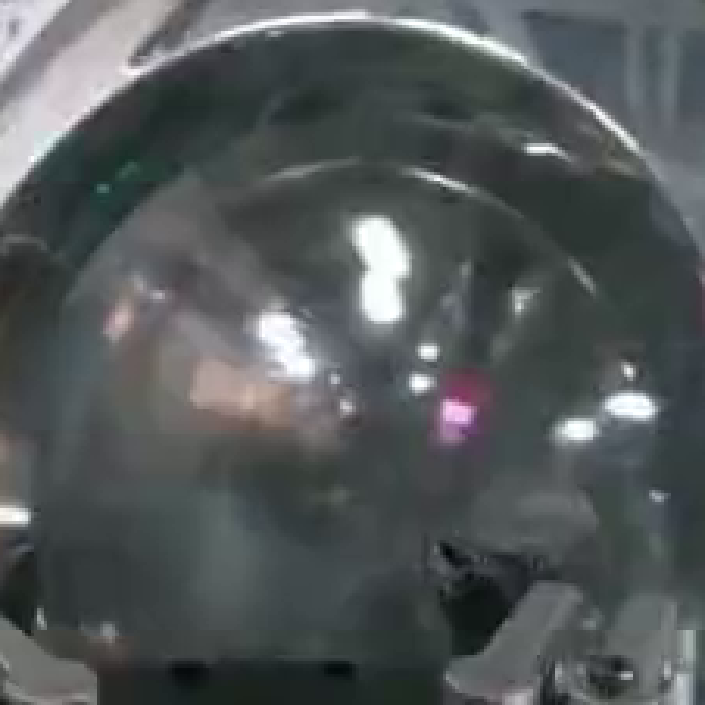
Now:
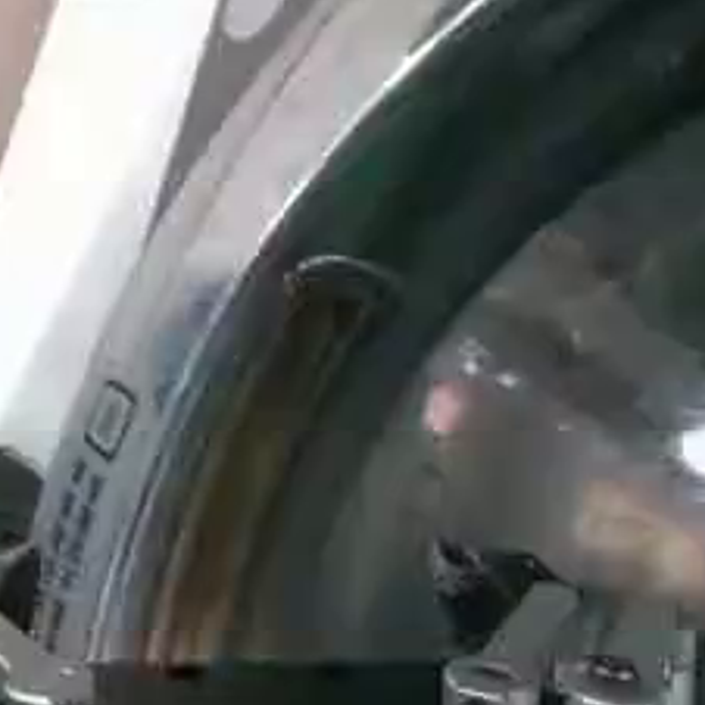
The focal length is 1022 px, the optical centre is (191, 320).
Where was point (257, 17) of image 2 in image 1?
out of view
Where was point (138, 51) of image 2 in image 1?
out of view
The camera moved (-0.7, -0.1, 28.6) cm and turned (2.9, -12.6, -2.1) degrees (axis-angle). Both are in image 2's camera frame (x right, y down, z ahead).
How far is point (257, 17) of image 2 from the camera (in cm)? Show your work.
In image 1: out of view, so can't triangulate
Depth ≈ 36.1 cm
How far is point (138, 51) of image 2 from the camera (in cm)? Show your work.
In image 1: out of view, so can't triangulate
Depth ≈ 188.3 cm
